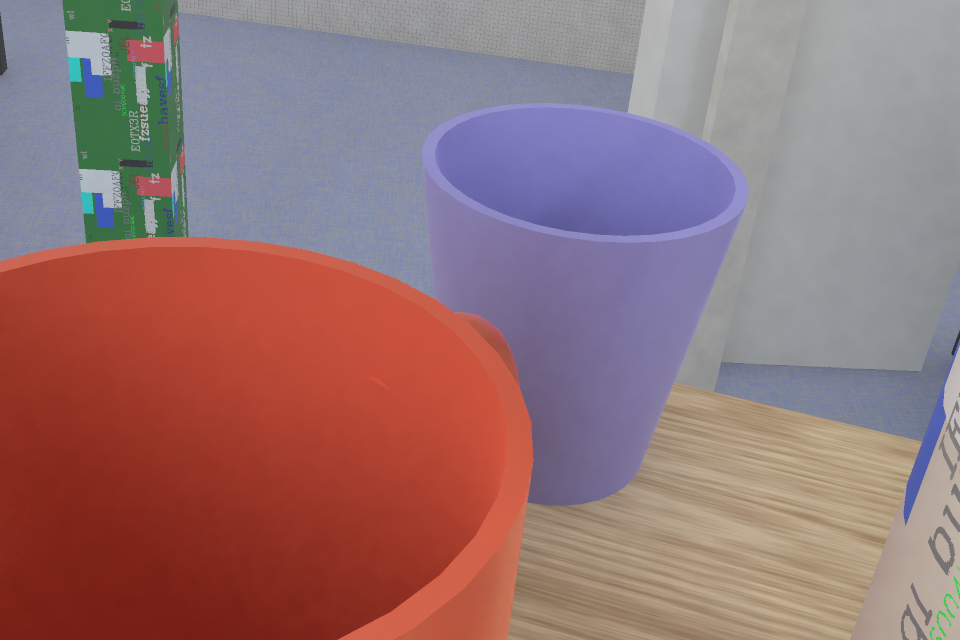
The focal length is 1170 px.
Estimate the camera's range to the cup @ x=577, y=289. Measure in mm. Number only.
244
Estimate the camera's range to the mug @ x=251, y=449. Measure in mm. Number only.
190
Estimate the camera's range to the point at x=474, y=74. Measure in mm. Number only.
3113
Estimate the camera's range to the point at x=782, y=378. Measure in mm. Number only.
1986
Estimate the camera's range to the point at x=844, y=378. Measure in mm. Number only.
2003
